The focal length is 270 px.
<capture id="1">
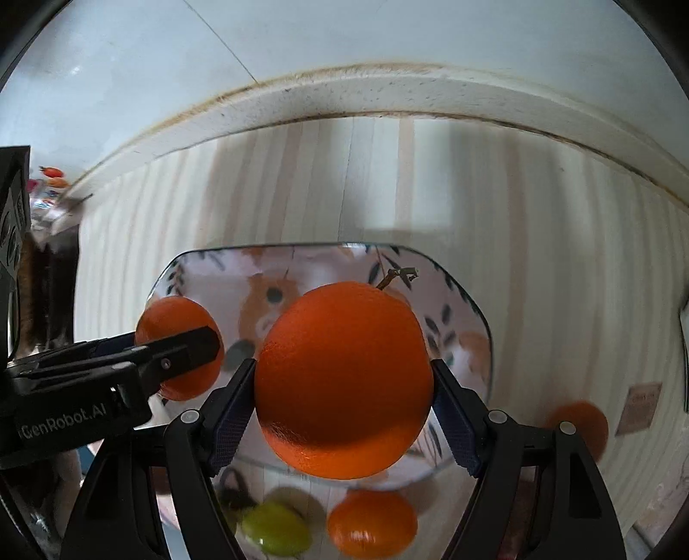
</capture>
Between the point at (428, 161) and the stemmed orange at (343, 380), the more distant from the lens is the point at (428, 161).
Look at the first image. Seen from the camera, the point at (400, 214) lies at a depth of 17 centimetres.
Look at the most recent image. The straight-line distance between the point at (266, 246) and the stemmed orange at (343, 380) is 12 centimetres.
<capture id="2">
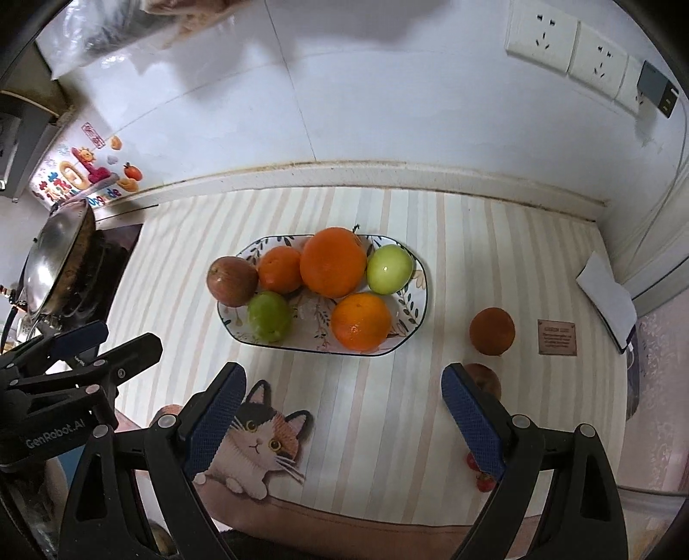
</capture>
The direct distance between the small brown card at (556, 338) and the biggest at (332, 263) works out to 32 centimetres.
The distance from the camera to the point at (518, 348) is 28 centimetres.
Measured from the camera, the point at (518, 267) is 32 centimetres away.
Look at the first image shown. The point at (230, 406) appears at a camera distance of 7 centimetres.
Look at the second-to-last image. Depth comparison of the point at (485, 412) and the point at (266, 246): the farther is the point at (266, 246).
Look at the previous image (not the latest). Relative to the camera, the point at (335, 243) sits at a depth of 16 centimetres.
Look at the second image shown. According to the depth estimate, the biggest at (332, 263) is 28 centimetres from the camera.
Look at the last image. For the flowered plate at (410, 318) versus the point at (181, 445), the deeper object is the flowered plate at (410, 318).
